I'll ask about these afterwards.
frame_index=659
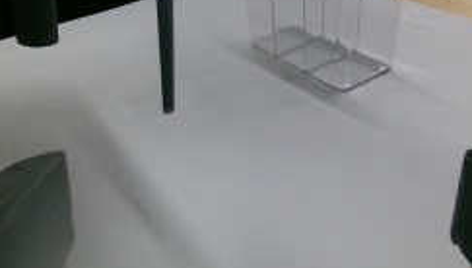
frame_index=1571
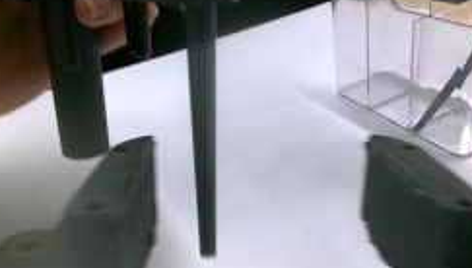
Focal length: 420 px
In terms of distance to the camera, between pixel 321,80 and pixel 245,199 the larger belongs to pixel 321,80.
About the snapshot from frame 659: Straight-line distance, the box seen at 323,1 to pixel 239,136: 4.4 inches.
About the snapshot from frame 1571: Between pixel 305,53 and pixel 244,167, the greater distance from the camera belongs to pixel 305,53.
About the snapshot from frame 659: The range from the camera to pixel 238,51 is 15.8 inches.
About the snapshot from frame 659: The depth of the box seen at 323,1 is 11.7 inches.
